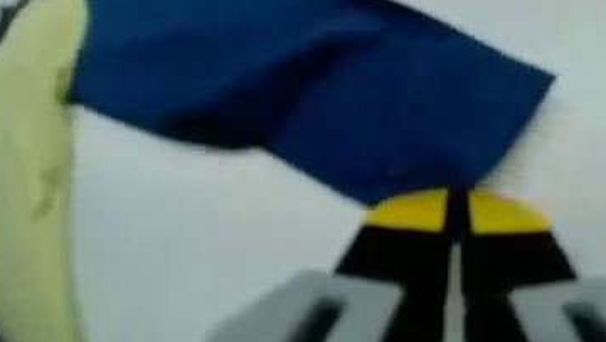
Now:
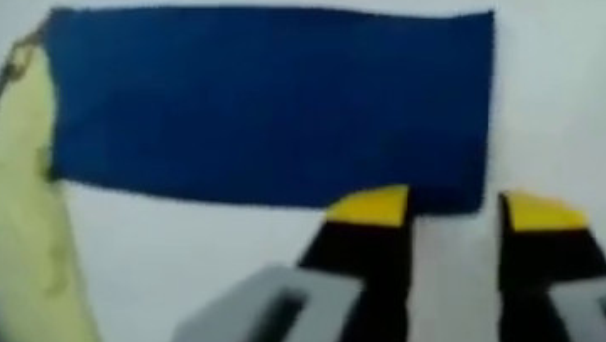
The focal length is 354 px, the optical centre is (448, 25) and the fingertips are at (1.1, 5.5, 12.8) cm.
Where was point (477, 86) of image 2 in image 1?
[508, 115]
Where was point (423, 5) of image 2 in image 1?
[469, 23]
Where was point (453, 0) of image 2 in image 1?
[497, 27]
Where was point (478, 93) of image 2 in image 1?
[508, 121]
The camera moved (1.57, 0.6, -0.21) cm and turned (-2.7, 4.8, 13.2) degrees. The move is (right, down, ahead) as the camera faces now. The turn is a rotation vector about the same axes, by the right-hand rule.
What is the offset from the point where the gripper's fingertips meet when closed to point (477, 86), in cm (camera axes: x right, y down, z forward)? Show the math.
In image 1: (508, 115)
Lens distortion: too large to triangulate
Depth ≈ 14.8 cm
Right of the camera = (x − centre x) × depth ÷ focal length = (477 − 448) × 14.8 ÷ 354 = 1.2 cm
Down from the camera = (y − centre y) × depth ÷ focal length = (86 − 25) × 14.8 ÷ 354 = 2.6 cm
Offset = (right, down, depth) − fingertips = (1.2, 2.6, 14.8) − (1.1, 5.5, 12.8) = (0.1, -2.9, 2.0) cm
If I closed now, would that point be between the fingertips? no
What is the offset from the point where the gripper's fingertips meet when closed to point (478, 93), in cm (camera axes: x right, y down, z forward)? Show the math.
In image 1: (508, 121)
Lens distortion: too large to triangulate
Depth ≈ 14.6 cm
Right of the camera = (x − centre x) × depth ÷ focal length = (478 − 448) × 14.6 ÷ 354 = 1.2 cm
Down from the camera = (y − centre y) × depth ÷ focal length = (93 − 25) × 14.6 ÷ 354 = 2.8 cm
Offset = (right, down, depth) − fingertips = (1.2, 2.8, 14.6) − (1.1, 5.5, 12.8) = (0.1, -2.7, 1.8) cm
If I closed now, would that point be between the fingertips? no
